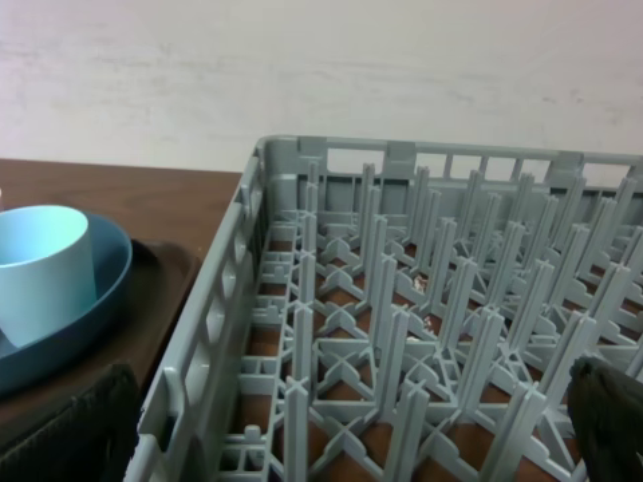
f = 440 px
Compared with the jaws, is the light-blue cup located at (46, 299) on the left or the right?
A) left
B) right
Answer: A
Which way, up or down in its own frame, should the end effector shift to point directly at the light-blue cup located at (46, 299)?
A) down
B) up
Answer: A
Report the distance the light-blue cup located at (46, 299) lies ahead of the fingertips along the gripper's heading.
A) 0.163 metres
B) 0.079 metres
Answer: A
